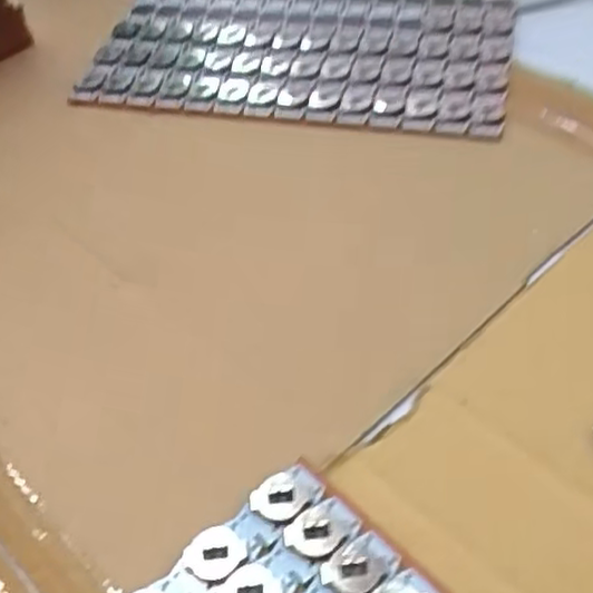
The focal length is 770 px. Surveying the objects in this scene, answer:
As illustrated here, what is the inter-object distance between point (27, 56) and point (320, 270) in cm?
25.8

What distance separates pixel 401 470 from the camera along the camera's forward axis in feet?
0.93

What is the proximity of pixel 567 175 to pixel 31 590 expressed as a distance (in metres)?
0.30

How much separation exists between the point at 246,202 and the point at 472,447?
0.20m

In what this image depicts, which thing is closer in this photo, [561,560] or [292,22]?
[561,560]

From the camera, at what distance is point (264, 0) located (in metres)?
0.52

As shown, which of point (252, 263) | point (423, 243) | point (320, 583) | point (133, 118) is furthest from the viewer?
point (133, 118)

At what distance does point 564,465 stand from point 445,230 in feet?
0.44

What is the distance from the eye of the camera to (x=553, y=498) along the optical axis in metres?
0.27

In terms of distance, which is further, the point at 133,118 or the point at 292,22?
the point at 292,22

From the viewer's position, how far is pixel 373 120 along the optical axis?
0.43 meters

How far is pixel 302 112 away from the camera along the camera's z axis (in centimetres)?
43.8

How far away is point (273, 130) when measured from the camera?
17.12 inches

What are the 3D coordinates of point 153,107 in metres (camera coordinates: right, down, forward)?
(-0.083, -0.110, 0.448)

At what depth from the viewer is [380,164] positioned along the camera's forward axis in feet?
1.36

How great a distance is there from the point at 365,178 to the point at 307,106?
0.06 m

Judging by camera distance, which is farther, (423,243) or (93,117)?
(93,117)

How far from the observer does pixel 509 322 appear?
32.8cm

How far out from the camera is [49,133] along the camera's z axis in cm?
44.9

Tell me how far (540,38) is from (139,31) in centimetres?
26.8

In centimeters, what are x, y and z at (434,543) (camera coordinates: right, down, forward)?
(4.7, 8.4, 26.2)

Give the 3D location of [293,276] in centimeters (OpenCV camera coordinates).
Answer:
(-0.2, -1.0, 39.3)

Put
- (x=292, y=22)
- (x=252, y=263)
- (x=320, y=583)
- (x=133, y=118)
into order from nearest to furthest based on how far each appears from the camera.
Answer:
(x=320, y=583), (x=252, y=263), (x=133, y=118), (x=292, y=22)
